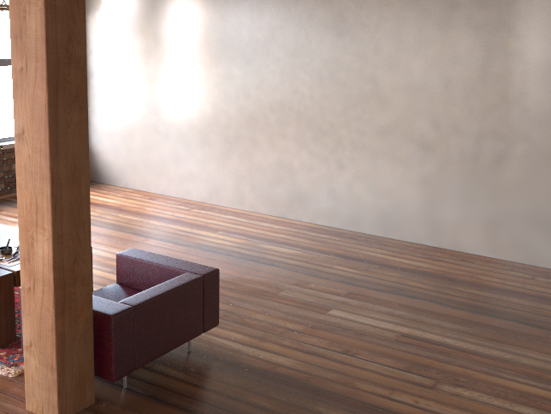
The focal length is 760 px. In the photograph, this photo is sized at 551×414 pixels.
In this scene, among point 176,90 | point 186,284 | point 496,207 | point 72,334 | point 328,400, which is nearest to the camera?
point 72,334

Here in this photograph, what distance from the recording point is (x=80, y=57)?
4359mm

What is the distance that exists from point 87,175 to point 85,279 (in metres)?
0.64

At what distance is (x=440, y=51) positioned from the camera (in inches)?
304

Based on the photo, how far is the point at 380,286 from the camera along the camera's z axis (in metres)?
7.01

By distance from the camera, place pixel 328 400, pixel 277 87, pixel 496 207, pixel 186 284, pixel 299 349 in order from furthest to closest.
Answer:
pixel 277 87
pixel 496 207
pixel 299 349
pixel 186 284
pixel 328 400

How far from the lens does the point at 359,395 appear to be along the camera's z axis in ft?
16.6

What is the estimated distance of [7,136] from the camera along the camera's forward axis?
1001 centimetres

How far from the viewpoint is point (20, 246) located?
459cm

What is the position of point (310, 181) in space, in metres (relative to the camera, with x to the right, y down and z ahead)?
(0.41, -0.30, 8.93)

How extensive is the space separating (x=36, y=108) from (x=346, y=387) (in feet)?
8.76

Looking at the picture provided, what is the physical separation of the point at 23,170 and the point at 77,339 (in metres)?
1.07

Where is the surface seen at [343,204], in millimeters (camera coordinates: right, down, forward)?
(788, -31, 8746)

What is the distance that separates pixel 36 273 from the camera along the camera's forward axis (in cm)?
455

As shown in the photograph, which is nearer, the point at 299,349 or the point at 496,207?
the point at 299,349

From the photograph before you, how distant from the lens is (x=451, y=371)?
17.7ft

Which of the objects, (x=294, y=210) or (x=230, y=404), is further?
(x=294, y=210)

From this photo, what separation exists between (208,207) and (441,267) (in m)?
3.31

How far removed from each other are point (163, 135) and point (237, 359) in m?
5.08

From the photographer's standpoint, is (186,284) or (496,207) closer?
(186,284)

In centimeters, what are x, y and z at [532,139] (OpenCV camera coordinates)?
(256, -67, 739)

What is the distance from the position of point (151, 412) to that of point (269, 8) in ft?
17.6

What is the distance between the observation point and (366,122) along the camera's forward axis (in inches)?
329
